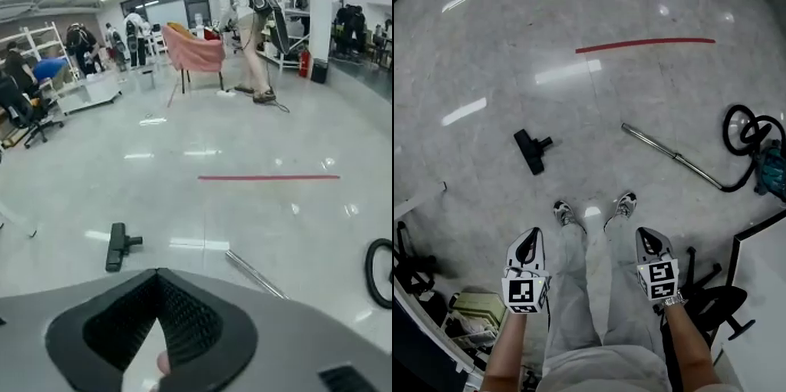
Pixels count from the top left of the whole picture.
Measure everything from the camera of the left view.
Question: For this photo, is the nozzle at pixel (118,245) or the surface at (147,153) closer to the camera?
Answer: The nozzle at pixel (118,245).

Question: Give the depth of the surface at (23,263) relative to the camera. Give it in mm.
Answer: 683 mm.

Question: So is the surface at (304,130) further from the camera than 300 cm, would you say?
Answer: Nope.

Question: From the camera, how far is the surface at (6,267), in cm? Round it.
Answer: 65 cm.

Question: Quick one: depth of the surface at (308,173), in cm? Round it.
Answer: 102 cm.

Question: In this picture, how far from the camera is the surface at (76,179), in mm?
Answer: 1125 mm.

